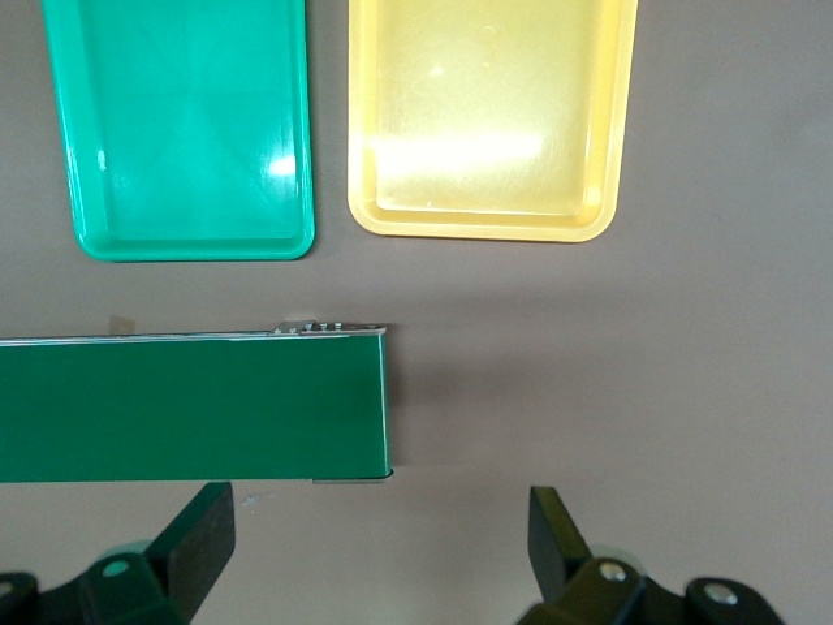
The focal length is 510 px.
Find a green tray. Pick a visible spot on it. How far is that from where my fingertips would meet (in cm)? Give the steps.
Where the fingertips would meet: at (386, 498), depth ≈ 16.4 cm
Green tray: at (184, 113), depth ≈ 51.6 cm
Forward = object depth − fingertip depth = 51.6 − 16.4 = 35.2 cm
Right of the fingertips ≈ -23.3 cm
Down from the fingertips ≈ -26.7 cm
Distance = √(forward² + right² + down²) = √(35.2² + (-23.3)² + (-26.7)²) = 49.9 cm
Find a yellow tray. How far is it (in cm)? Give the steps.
Pixel: (490, 103)
Edge pixels: (350, 118), (624, 121)
Span in pixels = √((624 − 350)² + (121 − 118)²) = 274 px
Actual span ≈ 26.3 cm
Depth = focal length × actual span ÷ span in pixels = 510 × 26.3 ÷ 274 = 49.0 cm
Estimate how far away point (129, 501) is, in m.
0.609
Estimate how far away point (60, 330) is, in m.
0.570
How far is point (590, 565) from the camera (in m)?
0.107
